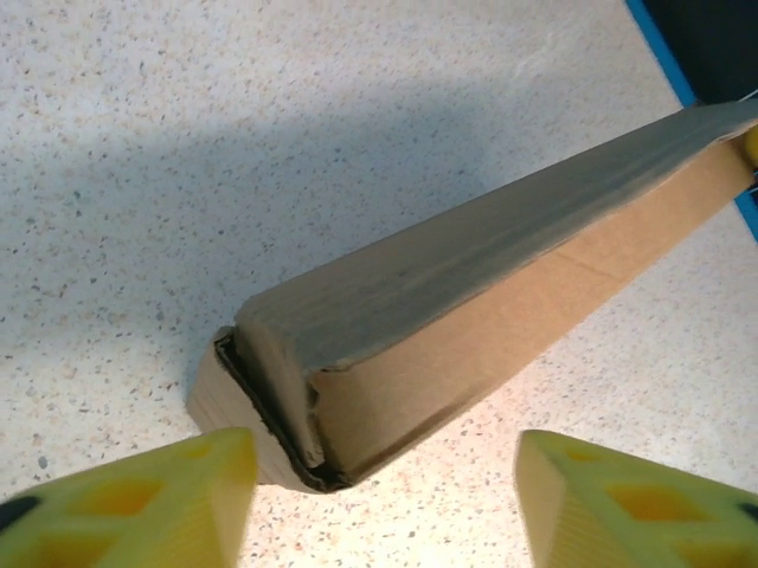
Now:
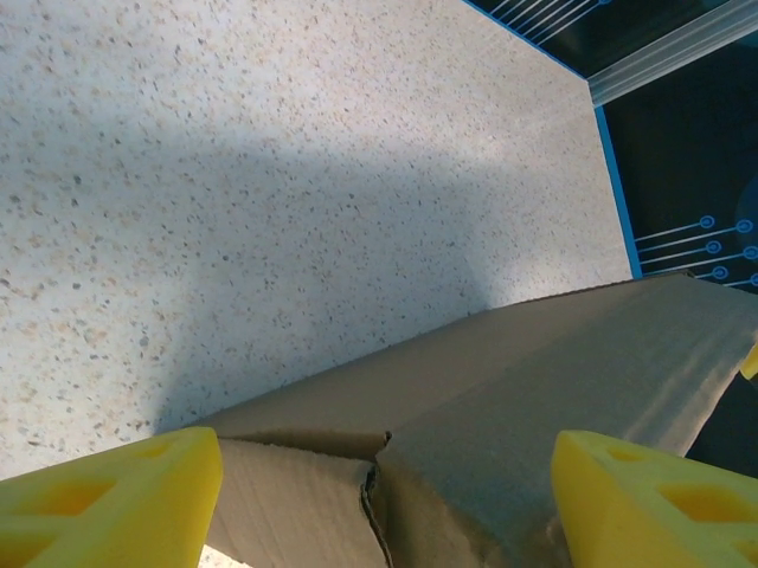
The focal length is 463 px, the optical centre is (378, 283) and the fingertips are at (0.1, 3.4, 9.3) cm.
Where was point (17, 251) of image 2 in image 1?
[40, 261]
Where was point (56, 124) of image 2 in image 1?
[51, 155]
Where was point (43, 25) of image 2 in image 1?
[25, 79]
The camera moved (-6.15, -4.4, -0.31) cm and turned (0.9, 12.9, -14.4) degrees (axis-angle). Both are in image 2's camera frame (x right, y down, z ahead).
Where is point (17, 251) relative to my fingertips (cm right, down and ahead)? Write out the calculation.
Match in image 1: (40, 261)
Lens distortion: small
Corrected for the turn = (40, 261) rotated by (-0.9, -12.9, 14.4) degrees = (-132, 147)
Parallax in x = -132 − 17 = -149 px
Pixels from centre = -132 − 378 = -510 px
Depth = (focal length × move right − pixels from centre × move ahead) ÷ parallax = (463 × (-6.15) − (-510) × (-0.31)) ÷ (-149) = (-2847.45 − 158.1) ÷ (-149) = -3005.55 ÷ (-149) = 20.2 cm
Right of the camera ≈ -16.0 cm
Down from the camera ≈ -1.4 cm
From the fingertips = (right, down, depth) − fingertips = (-16.0, -1.4, 20.2) − (0.1, 3.4, 9.3) = (-16.1, -4.8, 10.9) cm
Between the fingers? no
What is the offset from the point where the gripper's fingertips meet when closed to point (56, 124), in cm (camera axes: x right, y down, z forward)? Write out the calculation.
Match in image 1: (51, 155)
Lens distortion: small
Corrected for the turn = (51, 155) rotated by (-0.9, -12.9, 14.4) degrees = (-79, 29)
Parallax in x = -79 − 56 = -135 px
Pixels from centre = -79 − 378 = -457 px
Depth = (focal length × move right − pixels from centre × move ahead) ÷ parallax = (463 × (-6.15) − (-457) × (-0.31)) ÷ (-135) = (-2847.45 − 141.67) ÷ (-135) = -2989.12 ÷ (-135) = 22.1 cm
Right of the camera ≈ -15.6 cm
Down from the camera ≈ -7.7 cm
From the fingertips = (right, down, depth) − fingertips = (-15.6, -7.7, 22.1) − (0.1, 3.4, 9.3) = (-15.7, -11.1, 12.8) cm
Between the fingers? no
